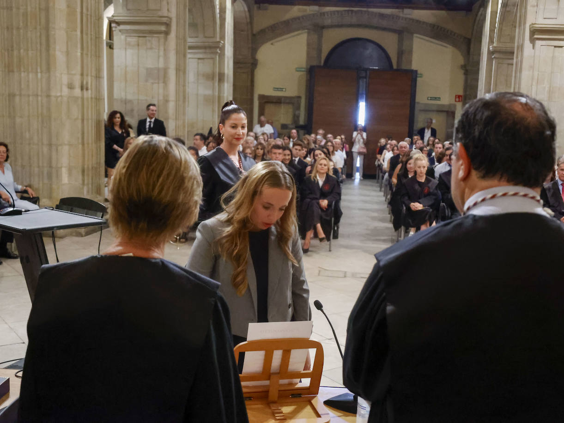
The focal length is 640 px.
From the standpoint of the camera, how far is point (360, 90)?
22946 millimetres

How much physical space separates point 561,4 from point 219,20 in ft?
26.6

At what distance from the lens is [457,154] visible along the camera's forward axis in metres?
1.40

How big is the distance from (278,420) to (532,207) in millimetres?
1116

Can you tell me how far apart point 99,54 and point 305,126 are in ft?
48.1

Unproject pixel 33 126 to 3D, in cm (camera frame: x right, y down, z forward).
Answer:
(-326, -111, 843)

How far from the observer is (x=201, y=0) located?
1510 cm

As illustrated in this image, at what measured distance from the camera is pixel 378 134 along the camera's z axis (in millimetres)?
23245

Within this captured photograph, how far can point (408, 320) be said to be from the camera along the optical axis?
129 centimetres

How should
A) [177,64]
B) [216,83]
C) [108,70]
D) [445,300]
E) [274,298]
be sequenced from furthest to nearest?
[108,70] → [216,83] → [177,64] → [274,298] → [445,300]

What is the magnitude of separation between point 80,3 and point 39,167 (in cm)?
225

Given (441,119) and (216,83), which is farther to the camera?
(441,119)

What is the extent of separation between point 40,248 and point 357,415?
109 inches

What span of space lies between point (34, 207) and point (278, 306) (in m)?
2.65

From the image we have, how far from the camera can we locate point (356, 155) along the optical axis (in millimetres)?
22232

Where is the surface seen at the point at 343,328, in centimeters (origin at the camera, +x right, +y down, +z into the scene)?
(53, 100, 547)

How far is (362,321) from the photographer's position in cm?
137

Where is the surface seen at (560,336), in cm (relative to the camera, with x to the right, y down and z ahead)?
(57, 25, 128)

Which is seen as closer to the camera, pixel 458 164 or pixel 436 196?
pixel 458 164

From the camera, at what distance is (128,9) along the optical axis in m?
11.6

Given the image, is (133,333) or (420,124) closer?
(133,333)

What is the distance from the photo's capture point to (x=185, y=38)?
12.5 m

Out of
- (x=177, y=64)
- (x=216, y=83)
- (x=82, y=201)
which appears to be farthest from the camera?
(x=216, y=83)
